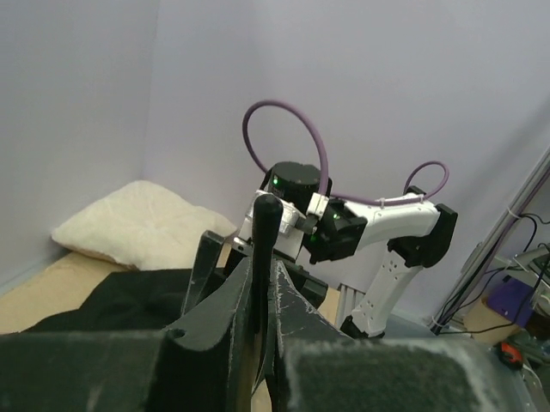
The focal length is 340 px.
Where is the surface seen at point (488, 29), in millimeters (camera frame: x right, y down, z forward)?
(438, -378, 697)

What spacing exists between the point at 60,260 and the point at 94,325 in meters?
0.309

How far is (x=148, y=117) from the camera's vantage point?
3.326 feet

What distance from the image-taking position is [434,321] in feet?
3.248

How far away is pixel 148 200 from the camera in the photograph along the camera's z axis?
0.974 metres

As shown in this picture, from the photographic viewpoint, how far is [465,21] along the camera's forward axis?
702 mm

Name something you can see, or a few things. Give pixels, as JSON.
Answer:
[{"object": "thin dark tent pole", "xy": [267, 225]}]

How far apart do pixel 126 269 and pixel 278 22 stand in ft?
2.352

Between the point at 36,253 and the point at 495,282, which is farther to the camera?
the point at 495,282

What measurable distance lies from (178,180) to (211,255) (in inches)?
32.41

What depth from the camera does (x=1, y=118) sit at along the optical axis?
1.986 feet

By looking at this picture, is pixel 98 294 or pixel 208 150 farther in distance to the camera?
pixel 208 150

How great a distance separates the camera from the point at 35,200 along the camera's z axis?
0.737m

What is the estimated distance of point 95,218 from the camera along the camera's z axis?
2.733ft

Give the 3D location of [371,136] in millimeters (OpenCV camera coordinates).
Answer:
(232, -185, 852)

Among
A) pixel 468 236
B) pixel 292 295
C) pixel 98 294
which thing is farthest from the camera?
pixel 468 236

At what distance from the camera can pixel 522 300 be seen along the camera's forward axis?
930 mm

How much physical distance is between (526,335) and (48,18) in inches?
58.81
